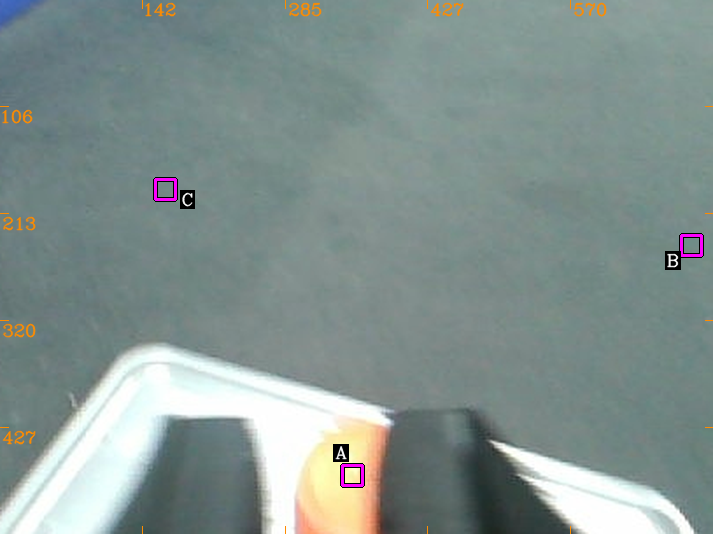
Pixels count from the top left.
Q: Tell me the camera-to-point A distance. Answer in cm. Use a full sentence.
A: The distance between the lens and point A is 24.7cm.
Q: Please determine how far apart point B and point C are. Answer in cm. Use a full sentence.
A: A straight line from point B to point C would be 28.5cm long.
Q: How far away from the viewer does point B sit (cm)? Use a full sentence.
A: The range from the camera to point B is 46.9cm.
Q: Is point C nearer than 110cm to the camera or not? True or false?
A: True
